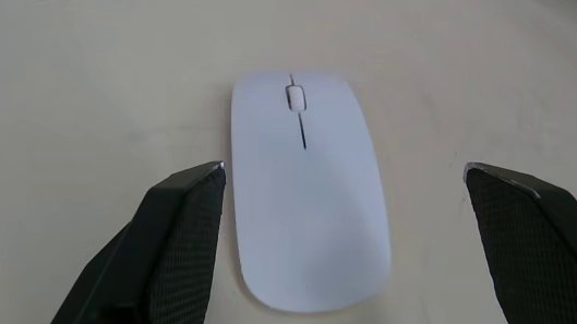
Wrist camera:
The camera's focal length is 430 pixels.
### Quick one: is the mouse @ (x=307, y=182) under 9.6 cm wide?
Yes

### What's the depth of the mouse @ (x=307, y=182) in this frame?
16.0 cm

